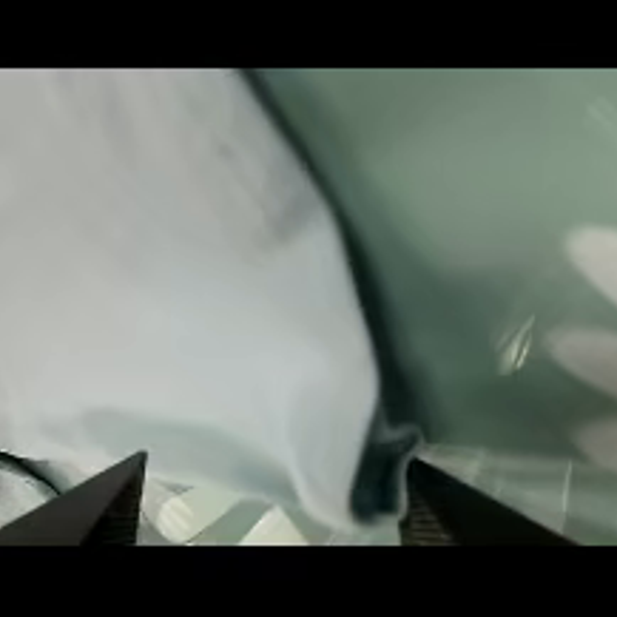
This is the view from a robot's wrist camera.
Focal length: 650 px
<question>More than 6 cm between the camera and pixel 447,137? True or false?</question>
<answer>True</answer>
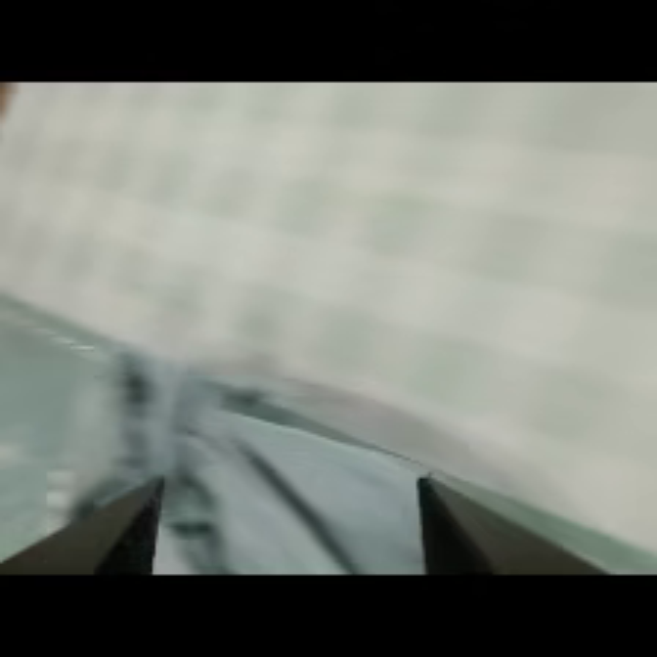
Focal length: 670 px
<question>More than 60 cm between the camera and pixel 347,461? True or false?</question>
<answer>False</answer>
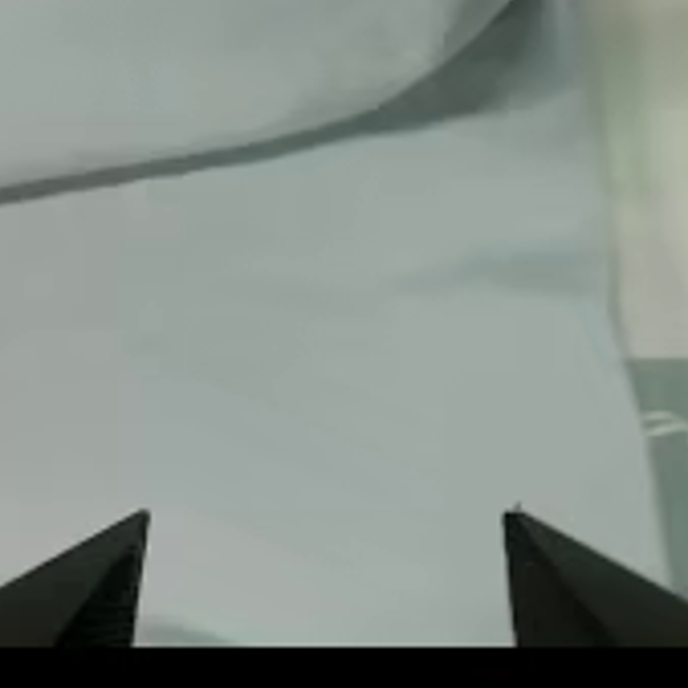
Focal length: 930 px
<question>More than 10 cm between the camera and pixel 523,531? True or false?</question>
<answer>True</answer>
